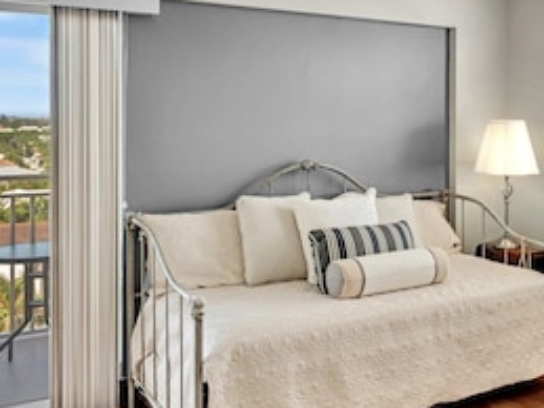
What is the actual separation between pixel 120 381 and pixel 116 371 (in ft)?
0.20

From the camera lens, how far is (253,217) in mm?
3600

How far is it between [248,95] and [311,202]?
0.69m

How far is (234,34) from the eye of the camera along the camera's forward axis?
373 cm

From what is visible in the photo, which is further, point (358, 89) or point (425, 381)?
point (358, 89)

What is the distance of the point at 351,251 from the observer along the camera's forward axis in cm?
333

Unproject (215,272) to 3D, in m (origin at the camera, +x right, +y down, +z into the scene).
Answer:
(-0.26, 0.33, 3.53)

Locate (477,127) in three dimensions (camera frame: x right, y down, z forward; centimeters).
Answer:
(138, -51, 448)

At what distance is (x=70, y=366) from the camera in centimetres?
349

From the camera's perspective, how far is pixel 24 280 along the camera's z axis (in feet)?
11.8

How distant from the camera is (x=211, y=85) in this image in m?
3.71

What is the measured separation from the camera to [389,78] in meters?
4.20

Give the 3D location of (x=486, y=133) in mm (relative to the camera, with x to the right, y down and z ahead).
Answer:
(1309, -427, 4077)

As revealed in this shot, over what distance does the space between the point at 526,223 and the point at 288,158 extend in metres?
1.73

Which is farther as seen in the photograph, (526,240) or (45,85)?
(526,240)

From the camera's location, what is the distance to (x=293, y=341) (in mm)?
2824

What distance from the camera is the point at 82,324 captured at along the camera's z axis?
11.4 ft

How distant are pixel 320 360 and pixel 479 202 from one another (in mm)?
1992

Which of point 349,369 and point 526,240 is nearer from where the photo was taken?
point 349,369

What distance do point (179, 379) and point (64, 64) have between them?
149cm

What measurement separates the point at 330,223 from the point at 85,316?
1233mm
